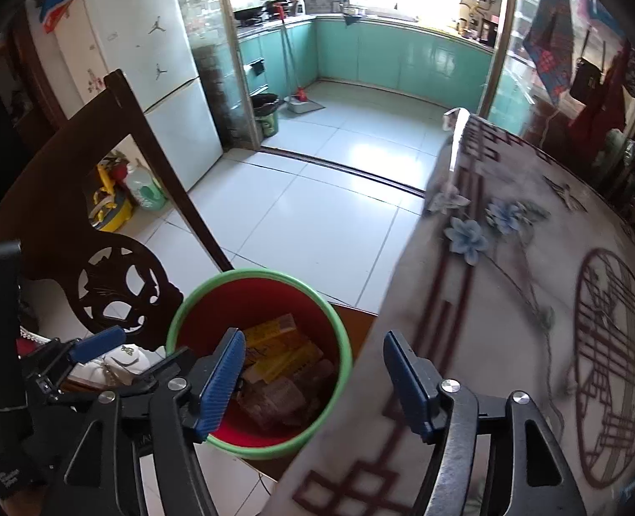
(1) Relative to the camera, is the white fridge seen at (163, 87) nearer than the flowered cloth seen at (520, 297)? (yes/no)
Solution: no
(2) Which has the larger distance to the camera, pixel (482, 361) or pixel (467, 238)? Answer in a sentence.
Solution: Pixel (467, 238) is further.
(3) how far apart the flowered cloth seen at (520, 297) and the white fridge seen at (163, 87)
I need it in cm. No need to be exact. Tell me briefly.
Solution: approx 152 centimeters
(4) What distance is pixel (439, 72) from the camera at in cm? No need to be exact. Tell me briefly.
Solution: 168 centimeters, roughly.
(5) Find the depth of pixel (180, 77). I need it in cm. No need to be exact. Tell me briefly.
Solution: About 98 centimeters.
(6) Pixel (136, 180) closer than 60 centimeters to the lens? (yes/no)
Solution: no
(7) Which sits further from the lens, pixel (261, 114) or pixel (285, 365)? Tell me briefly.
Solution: Pixel (261, 114), by depth.
